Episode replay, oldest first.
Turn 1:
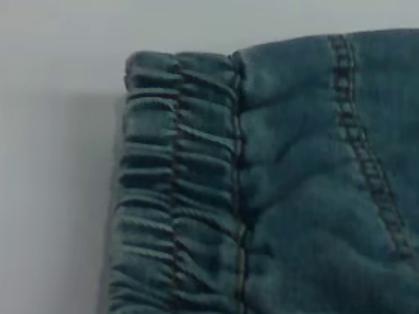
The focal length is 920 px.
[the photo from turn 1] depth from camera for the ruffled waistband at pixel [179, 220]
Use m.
About 0.345 m.

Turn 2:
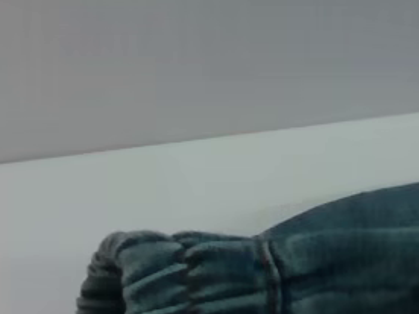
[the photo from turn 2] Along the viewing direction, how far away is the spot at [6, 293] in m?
About 0.333 m.

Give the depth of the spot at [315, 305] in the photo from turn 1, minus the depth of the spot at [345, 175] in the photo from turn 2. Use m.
-0.057 m.

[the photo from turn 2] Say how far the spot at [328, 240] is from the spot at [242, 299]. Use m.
About 0.031 m.

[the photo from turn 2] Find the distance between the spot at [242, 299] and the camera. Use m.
About 0.258 m.

